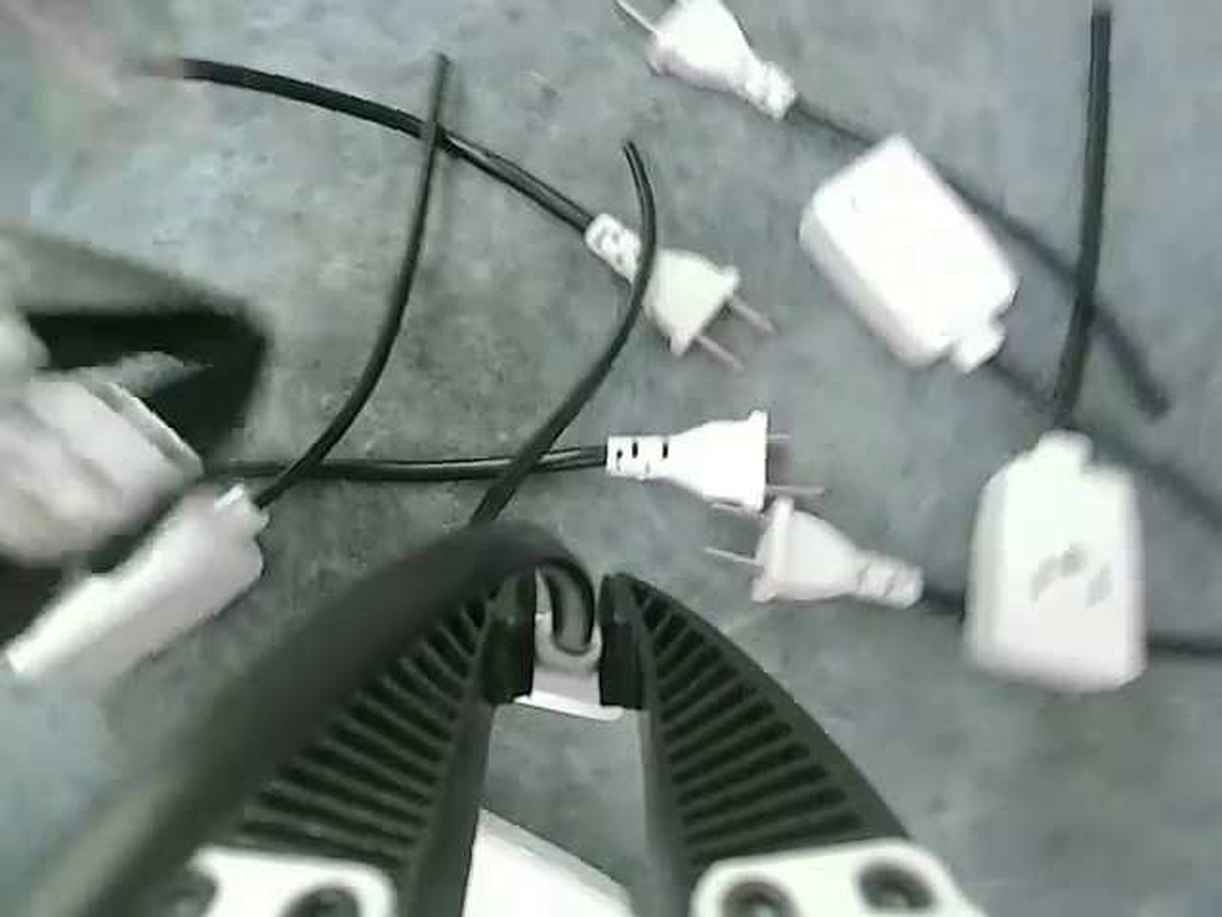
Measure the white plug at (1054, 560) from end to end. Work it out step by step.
Actual size ≈ 6.0 cm
Edges: (1054, 434), (1054, 686)
Size in pixels = 686 - 434 = 252 px
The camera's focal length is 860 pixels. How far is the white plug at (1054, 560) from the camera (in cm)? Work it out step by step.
Depth = focal length * actual size / size in pixels = 860 * 6.0 / 252 = 20.5 cm
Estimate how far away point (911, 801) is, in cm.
20.3
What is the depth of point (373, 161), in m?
0.235
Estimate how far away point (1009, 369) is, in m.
0.222
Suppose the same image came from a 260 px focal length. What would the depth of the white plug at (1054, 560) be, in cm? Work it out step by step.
Depth = focal length * actual size / size in pixels = 260 * 6.0 / 252 = 6.2 cm
